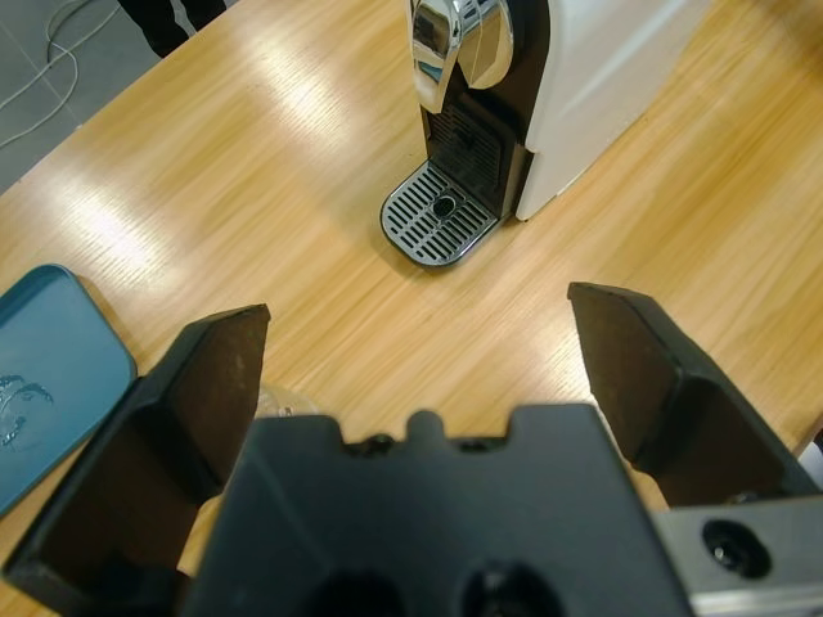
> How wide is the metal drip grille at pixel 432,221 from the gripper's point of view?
8 cm
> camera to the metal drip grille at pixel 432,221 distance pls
32 cm
